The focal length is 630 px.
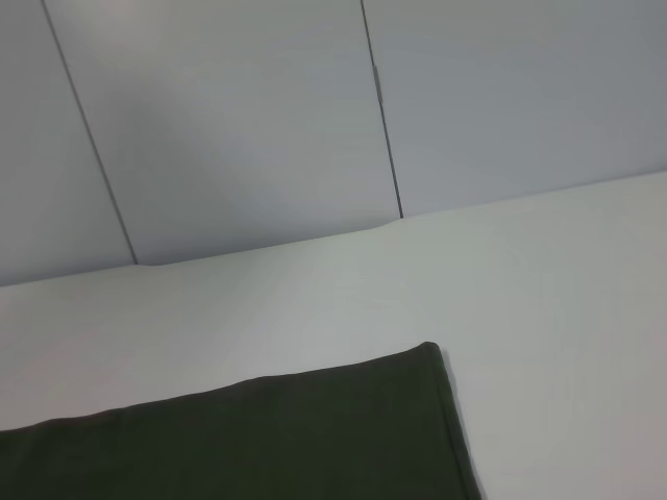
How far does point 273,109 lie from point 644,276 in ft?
1.513

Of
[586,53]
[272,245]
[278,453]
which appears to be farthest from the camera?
[272,245]

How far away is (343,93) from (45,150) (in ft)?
1.344

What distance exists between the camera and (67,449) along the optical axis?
0.497 meters

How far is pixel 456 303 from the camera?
0.587 metres

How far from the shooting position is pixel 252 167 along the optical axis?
2.690ft

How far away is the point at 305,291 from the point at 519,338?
0.845 feet

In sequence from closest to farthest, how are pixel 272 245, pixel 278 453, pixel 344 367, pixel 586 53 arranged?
pixel 278 453, pixel 344 367, pixel 586 53, pixel 272 245

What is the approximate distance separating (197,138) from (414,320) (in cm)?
40.5

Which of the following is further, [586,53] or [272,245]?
[272,245]

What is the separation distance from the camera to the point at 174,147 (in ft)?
2.701

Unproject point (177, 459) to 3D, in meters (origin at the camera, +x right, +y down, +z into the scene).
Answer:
(-0.115, 0.148, 0.454)

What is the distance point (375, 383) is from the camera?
0.489 meters

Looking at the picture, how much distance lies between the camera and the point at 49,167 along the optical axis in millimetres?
860

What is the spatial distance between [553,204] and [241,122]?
0.400 m

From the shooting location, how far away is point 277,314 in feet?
2.133

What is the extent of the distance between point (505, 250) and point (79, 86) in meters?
0.564

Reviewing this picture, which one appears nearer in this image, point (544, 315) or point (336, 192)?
point (544, 315)

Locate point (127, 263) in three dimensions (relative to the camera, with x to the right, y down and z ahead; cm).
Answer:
(-30.0, 1.5, 90.1)

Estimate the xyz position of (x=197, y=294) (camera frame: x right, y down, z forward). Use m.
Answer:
(-0.169, 0.050, 0.753)

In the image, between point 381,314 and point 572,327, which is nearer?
point 572,327

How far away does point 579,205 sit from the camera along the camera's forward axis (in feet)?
2.473

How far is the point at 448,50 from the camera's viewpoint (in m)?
0.740
